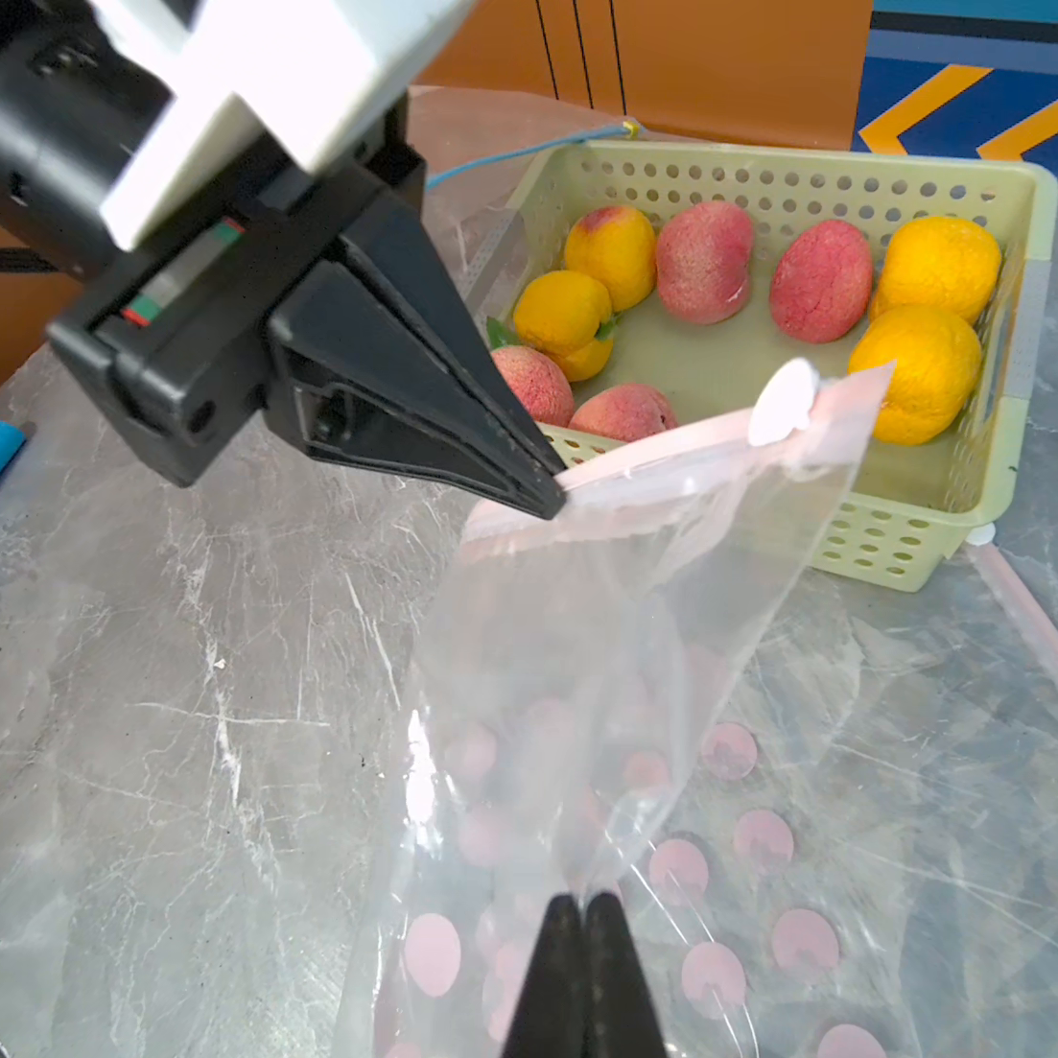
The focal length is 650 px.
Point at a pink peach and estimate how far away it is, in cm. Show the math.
Location: (704, 242)
Edge pixels: (656, 258), (748, 265)
Size in pixels = sqrt((748 - 656)^2 + (265 - 258)^2) = 92 px
Real size: about 5.5 cm
Depth = focal length * real size / size in pixels = 650 * 5.5 / 92 = 38.9 cm
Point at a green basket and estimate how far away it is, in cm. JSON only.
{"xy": [883, 553], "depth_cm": 30.3}
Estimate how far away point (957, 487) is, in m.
0.31
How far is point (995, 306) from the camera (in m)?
0.34
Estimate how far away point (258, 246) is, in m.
0.14
